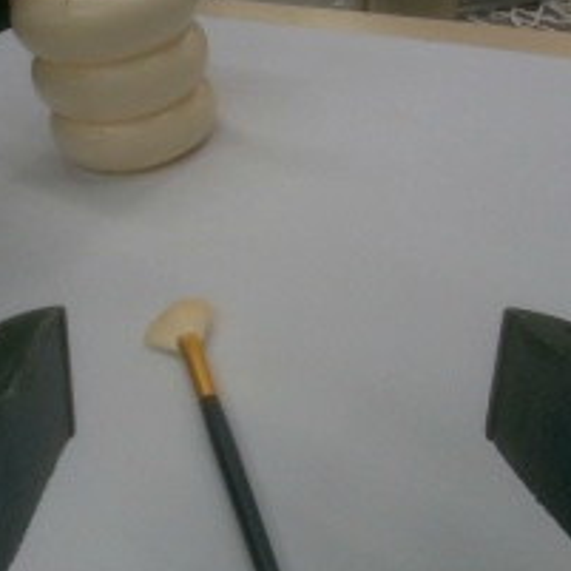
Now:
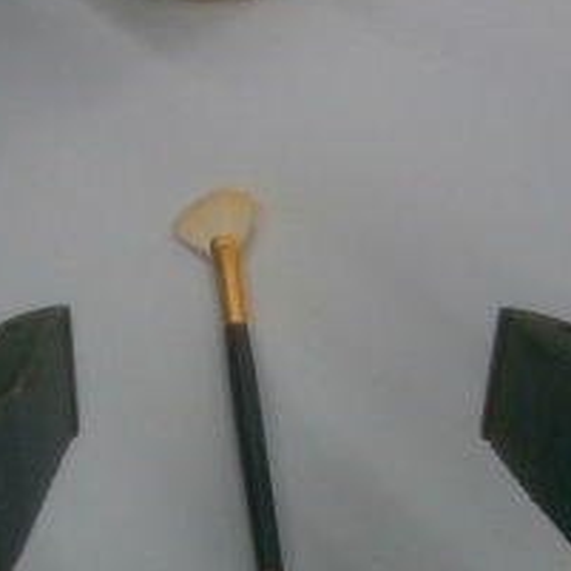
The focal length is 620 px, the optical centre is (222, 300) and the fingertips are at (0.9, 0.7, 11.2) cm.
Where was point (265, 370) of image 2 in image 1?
[241, 429]
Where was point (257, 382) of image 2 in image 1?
[235, 440]
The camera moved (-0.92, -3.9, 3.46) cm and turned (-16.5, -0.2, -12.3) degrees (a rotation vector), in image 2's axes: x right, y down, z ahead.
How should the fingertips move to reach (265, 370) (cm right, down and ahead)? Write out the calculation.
Same point in image 1: (241, 429)
Lens distortion: small
Corrected for the turn = (241, 429) rotated by (16.5, 0.2, 12.3) degrees = (234, 251)
Disparity in y = 251 − 370 = -119 px
Pixels from centre = 251 − 300 = -49 px
Depth = (focal length × move down − pixels from centre × move ahead) / disparity = (620 × (-3.9) − (-49) × 3.46) / (-119) = (-2418 − (-169.54)) / (-119) = -2248.46 / (-119) = 18.9 cm
Right of the camera = (x − centre x) × depth / focal length = (265 − 222) × 18.9 / 620 = 1.3 cm
Down from the camera = (y − centre y) × depth / focal length = (370 − 300) × 18.9 / 620 = 2.1 cm
Offset = (right, down, depth) − fingertips = (1.3, 2.1, 18.9) − (0.9, 0.7, 11.2) = (0.4, 1.4, 7.7) cm
Between the fingers? no
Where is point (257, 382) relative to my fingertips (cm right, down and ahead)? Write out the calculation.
Same point in image 1: (235, 440)
Lens distortion: small
Corrected for the turn = (235, 440) rotated by (16.5, 0.2, 12.3) degrees = (226, 260)
Disparity in y = 260 − 382 = -122 px
Pixels from centre = 260 − 300 = -40 px
Depth = (focal length × move down − pixels from centre × move ahead) / disparity = (620 × (-3.9) − (-40) × 3.46) / (-122) = (-2418 − (-138.4)) / (-122) = -2279.6 / (-122) = 18.7 cm
Right of the camera = (x − centre x) × depth / focal length = (257 − 222) × 18.7 / 620 = 1.1 cm
Down from the camera = (y − centre y) × depth / focal length = (382 − 300) × 18.7 / 620 = 2.5 cm
Offset = (right, down, depth) − fingertips = (1.1, 2.5, 18.7) − (0.9, 0.7, 11.2) = (0.2, 1.8, 7.5) cm
Between the fingers? no
